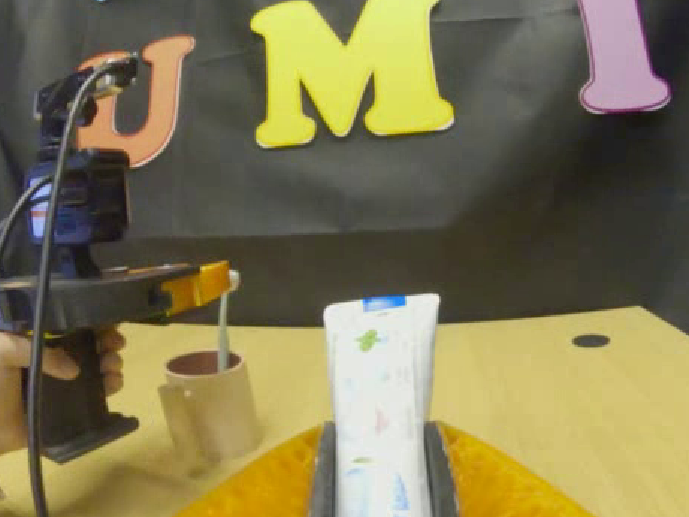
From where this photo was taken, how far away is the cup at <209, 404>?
approximately 39.0 cm
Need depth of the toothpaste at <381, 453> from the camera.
approximately 12.5 cm
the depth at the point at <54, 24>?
approximately 102.3 cm
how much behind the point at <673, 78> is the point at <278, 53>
approximately 25.4 cm
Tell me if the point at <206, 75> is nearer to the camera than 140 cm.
yes
